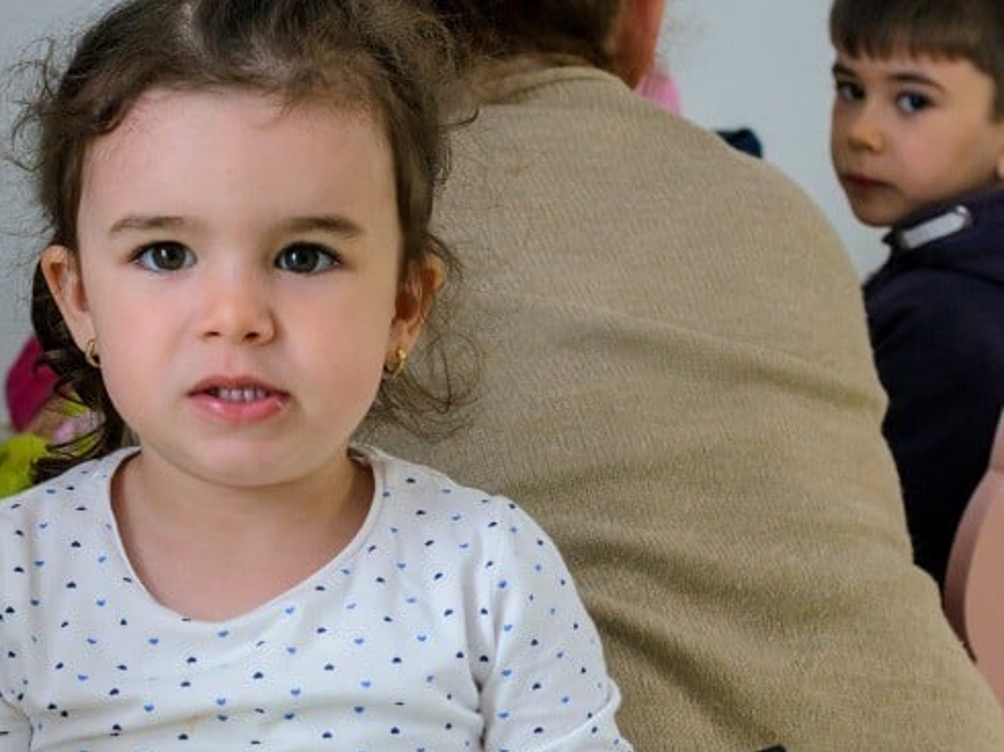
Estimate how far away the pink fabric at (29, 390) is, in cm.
278.5
